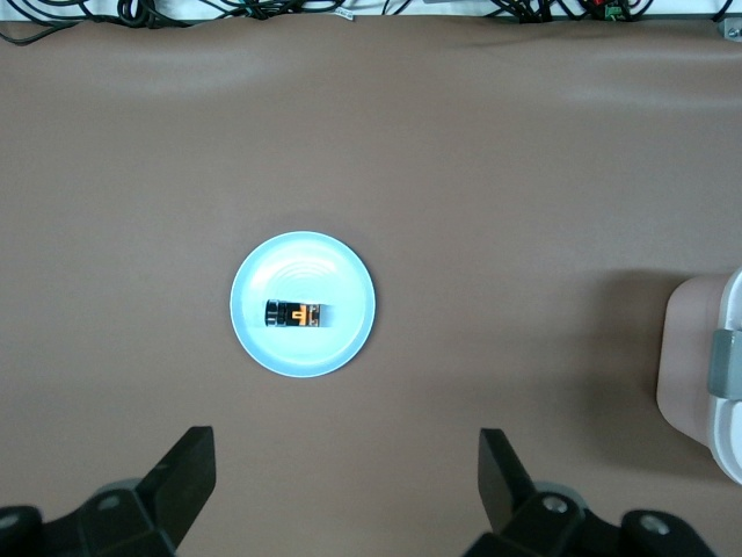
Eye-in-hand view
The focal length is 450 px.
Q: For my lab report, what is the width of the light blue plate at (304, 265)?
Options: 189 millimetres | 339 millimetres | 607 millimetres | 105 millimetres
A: 189 millimetres
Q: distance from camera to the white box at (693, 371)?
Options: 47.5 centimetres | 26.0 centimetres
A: 47.5 centimetres
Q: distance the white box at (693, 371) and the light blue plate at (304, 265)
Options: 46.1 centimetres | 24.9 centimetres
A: 46.1 centimetres
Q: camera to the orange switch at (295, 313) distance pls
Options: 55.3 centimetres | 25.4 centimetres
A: 55.3 centimetres
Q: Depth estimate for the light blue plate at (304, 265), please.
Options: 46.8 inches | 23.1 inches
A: 23.1 inches
